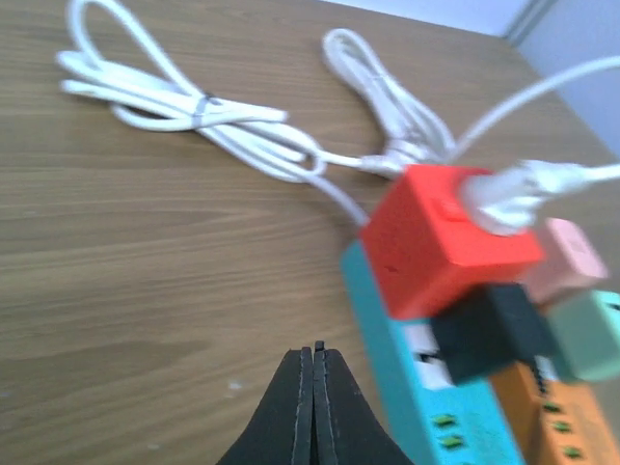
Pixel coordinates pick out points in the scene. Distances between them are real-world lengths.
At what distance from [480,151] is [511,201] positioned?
25.5cm

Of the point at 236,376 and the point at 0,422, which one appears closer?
the point at 0,422

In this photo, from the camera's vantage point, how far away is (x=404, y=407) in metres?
0.204

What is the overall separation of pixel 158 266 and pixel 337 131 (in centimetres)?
19.4

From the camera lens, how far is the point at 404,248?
0.202m

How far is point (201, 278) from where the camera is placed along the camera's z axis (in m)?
0.225

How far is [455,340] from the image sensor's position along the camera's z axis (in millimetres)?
203

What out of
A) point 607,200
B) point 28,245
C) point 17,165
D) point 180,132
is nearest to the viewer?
point 28,245

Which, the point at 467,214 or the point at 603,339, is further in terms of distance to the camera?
the point at 603,339

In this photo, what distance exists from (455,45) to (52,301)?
568 millimetres

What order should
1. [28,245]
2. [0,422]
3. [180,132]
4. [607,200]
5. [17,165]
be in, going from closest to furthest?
1. [0,422]
2. [28,245]
3. [17,165]
4. [180,132]
5. [607,200]

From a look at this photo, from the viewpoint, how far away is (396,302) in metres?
0.212

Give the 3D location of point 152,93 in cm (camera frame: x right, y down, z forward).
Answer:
(-9.9, -8.7, 25.5)

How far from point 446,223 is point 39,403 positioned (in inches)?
7.45

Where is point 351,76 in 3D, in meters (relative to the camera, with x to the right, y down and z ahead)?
(0.039, -0.145, 0.377)

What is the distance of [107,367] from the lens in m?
0.183

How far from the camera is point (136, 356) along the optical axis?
0.190 metres

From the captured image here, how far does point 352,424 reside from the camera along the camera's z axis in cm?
6.1

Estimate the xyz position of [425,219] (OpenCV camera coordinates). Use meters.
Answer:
(0.053, -0.006, 0.188)

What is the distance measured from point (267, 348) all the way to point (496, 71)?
527 mm

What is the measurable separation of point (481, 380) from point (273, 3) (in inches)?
16.22

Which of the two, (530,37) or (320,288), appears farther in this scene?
(530,37)

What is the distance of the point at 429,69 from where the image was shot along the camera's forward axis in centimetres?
48.0
